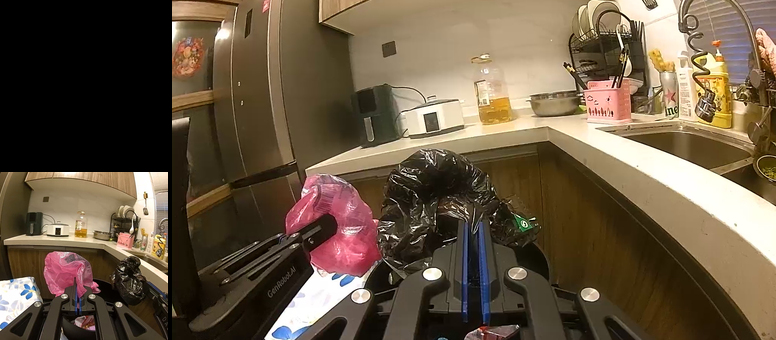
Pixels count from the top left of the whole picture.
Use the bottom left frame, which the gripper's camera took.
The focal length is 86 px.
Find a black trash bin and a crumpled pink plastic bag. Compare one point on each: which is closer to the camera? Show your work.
Black trash bin: pixel (78, 331), depth ~ 14.5 cm
Crumpled pink plastic bag: pixel (65, 270), depth ~ 11.5 cm
Comparison: 11.5 < 14.5
Answer: crumpled pink plastic bag
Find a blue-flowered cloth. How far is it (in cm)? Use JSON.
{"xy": [9, 296], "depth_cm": 25.2}
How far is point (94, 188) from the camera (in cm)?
86.7
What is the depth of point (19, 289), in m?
0.313
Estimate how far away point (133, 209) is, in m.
0.803
